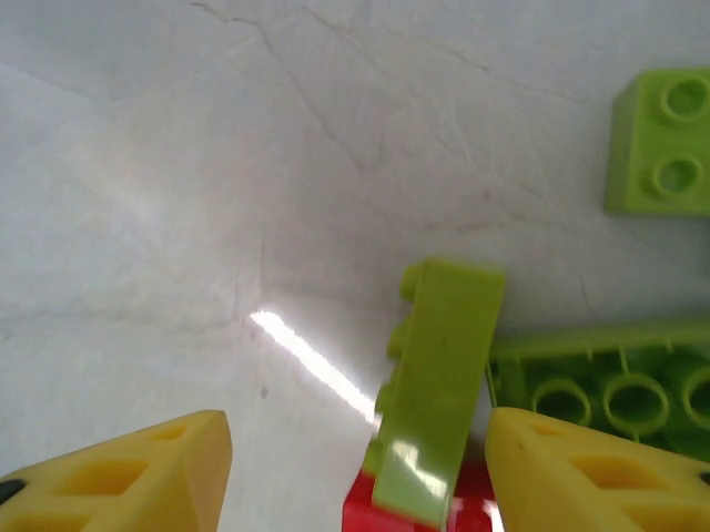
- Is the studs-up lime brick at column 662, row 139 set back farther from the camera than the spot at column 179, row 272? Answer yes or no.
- No
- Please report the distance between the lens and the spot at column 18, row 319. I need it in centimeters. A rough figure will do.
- 18 centimeters
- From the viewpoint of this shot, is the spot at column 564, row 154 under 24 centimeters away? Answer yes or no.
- Yes
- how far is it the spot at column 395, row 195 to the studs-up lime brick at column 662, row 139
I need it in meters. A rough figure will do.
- 0.07 meters
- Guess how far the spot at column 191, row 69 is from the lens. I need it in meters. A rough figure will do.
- 0.15 meters
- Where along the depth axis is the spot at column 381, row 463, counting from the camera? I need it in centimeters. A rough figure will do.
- 11 centimeters
